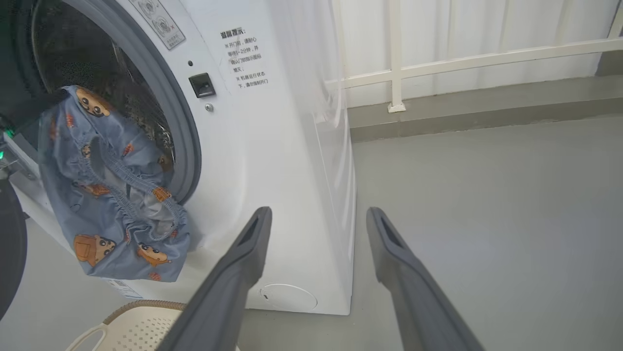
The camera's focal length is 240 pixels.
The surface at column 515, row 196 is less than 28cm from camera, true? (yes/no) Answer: no
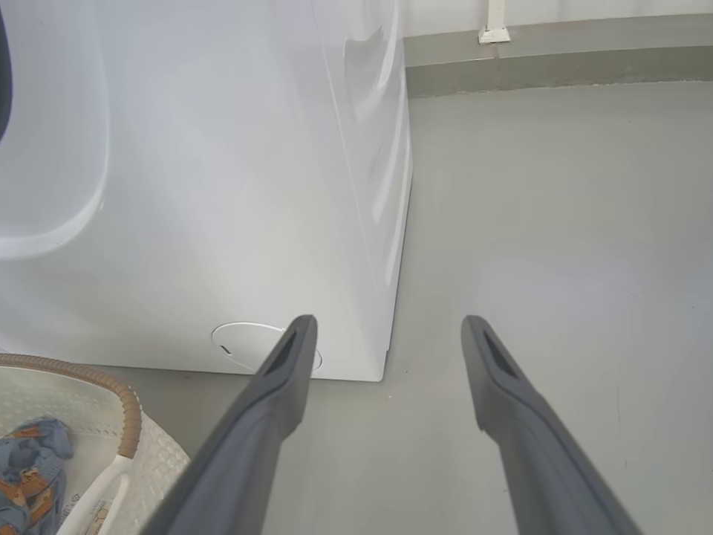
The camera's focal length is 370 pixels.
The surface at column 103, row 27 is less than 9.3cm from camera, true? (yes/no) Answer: no
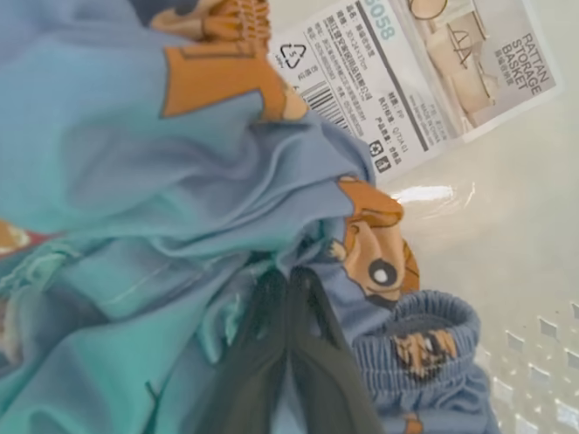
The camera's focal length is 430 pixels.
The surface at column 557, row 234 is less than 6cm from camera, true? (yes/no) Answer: no
